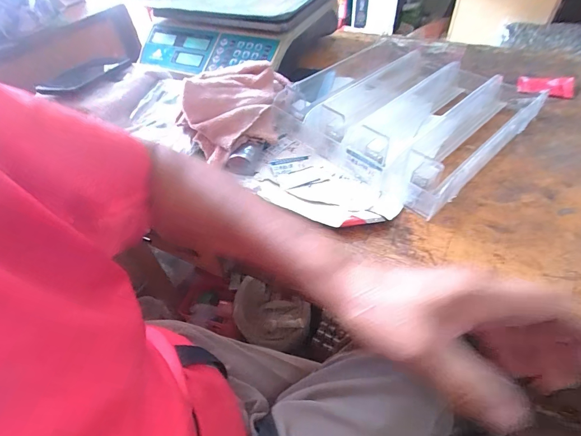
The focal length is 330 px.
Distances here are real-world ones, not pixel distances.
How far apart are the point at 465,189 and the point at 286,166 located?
0.227 meters

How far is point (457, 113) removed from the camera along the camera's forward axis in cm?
49.4

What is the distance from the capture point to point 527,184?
0.414 metres

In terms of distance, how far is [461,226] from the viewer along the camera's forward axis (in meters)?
0.377

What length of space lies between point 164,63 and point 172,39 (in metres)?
0.048

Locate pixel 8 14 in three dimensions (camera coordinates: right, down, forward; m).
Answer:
(-0.505, -0.364, 0.567)

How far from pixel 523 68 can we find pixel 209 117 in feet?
1.948

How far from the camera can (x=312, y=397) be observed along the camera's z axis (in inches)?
15.81

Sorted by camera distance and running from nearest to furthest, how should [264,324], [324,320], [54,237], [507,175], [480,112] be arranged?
[54,237] → [507,175] → [480,112] → [264,324] → [324,320]

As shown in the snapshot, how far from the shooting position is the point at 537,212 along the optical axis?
0.382m

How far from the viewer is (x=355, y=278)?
217 millimetres

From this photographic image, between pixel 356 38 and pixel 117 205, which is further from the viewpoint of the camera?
pixel 356 38

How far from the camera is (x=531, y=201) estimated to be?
1.293ft

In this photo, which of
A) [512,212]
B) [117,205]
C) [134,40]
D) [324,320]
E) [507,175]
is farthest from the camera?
[324,320]

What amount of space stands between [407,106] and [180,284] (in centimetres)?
87.4

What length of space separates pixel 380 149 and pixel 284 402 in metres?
0.331

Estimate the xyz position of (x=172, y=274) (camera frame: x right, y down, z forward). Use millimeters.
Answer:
(-386, 184, 1056)

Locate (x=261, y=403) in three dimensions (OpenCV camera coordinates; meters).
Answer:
(-0.037, 0.235, 0.414)

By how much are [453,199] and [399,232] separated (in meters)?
0.088

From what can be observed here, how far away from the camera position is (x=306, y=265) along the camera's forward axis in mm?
229

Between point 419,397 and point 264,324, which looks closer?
point 419,397

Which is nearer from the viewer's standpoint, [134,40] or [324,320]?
[134,40]

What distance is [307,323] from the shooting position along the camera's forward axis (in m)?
0.934
